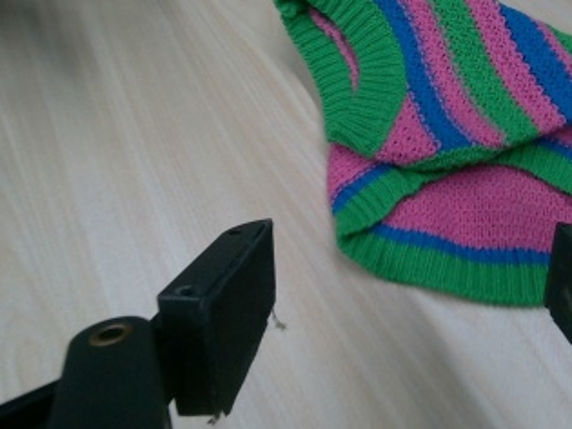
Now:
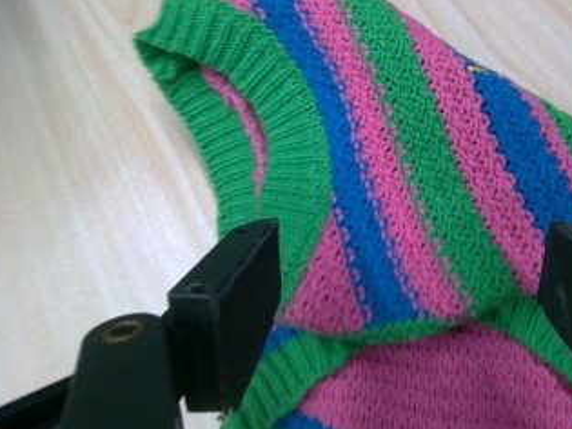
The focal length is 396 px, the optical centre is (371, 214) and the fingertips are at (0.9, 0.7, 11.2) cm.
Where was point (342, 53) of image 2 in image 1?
out of view
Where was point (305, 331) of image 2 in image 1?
[393, 164]
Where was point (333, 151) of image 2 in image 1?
[406, 58]
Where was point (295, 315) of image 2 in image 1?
[388, 150]
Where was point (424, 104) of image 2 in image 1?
[467, 25]
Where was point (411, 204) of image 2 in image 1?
[460, 88]
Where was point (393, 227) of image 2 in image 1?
[448, 102]
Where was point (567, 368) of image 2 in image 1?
[571, 188]
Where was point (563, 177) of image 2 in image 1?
[561, 64]
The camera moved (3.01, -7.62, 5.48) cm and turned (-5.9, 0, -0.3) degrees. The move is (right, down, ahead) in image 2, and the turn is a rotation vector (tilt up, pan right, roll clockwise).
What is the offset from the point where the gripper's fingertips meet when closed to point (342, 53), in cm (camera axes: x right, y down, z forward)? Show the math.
Same point in image 1: out of view, so can't triangulate
Depth: about 13.2 cm
Right of the camera = (x - centre x) * depth / focal length = (342 - 371) * 13.2 / 396 = -1.0 cm
Down from the camera = (y - centre y) * depth / focal length = (53 - 214) * 13.2 / 396 = -5.4 cm
Offset = (right, down, depth) - fingertips = (-1.0, -5.4, 13.2) - (0.9, 0.7, 11.2) = (-1.9, -6.1, 2.0) cm
Between the fingers? no
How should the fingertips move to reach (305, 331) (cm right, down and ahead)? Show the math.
Same point in image 1: (393, 164)
Lens distortion: small
Corrected for the turn = (393, 164) rotated by (5.9, 0, 0.3) degrees = (394, 122)
Disparity in y = 122 - 331 = -209 px
Pixels from centre = 122 - 214 = -92 px
Depth = (focal length * move down - pixels from centre * move ahead) / disparity = (396 * (-7.62) - (-92) * 5.48) / (-209) = (-3017.52 - (-504.16)) / (-209) = -2513.36 / (-209) = 12.0 cm
Right of the camera = (x - centre x) * depth / focal length = (305 - 371) * 12.0 / 396 = -2.0 cm
Down from the camera = (y - centre y) * depth / focal length = (331 - 214) * 12.0 / 396 = 3.5 cm
Offset = (right, down, depth) - fingertips = (-2.0, 3.5, 12.0) - (0.9, 0.7, 11.2) = (-2.9, 2.8, 0.8) cm
Between the fingers? no
